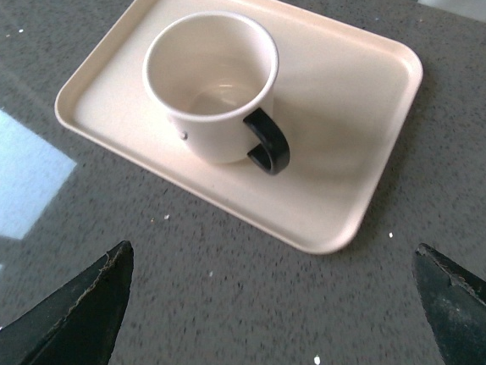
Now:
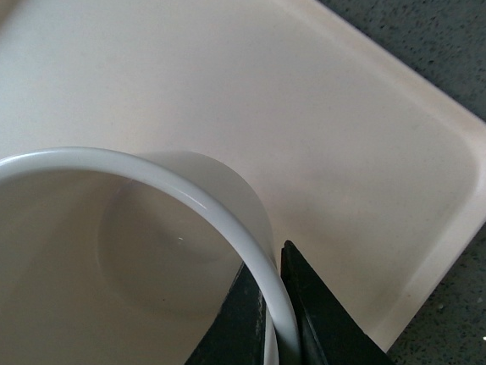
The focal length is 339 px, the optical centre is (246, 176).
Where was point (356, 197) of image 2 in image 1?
[340, 95]
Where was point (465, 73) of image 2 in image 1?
[384, 29]
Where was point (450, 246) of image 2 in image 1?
[404, 109]
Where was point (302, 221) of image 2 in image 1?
[312, 112]
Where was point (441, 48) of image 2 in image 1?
[367, 20]
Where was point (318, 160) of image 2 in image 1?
[313, 81]
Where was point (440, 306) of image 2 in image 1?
[412, 147]
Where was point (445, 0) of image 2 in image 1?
[362, 0]
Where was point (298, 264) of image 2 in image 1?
on the gripper
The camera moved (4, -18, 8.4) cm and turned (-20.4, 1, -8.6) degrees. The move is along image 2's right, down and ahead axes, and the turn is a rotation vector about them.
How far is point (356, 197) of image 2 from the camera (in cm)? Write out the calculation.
Match in image 1: (340, 95)
Lens distortion: small
With the camera's turn undone = (340, 95) rotated by (20.4, -1, 8.6) degrees = (371, -31)
Shift in y = -31 - 197 = -228 px
Pixels from centre = -31 - 176 = -207 px
Depth = (focal length * move down - pixels from centre * move ahead) / shift = (339 * (-18) - (-207) * 8.4) / (-228) = (-6102 - (-1738.8)) / (-228) = -4363.2 / (-228) = 19.1 cm
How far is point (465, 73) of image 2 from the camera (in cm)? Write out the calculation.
Match in image 1: (384, 29)
Lens distortion: small
With the camera's turn undone = (384, 29) rotated by (20.4, -1, 8.6) degrees = (447, -115)
Shift in y = -115 - 73 = -188 px
Pixels from centre = -115 - 176 = -291 px
Depth = (focal length * move down - pixels from centre * move ahead) / shift = (339 * (-18) - (-291) * 8.4) / (-188) = (-6102 - (-2444.4)) / (-188) = -3657.6 / (-188) = 19.5 cm
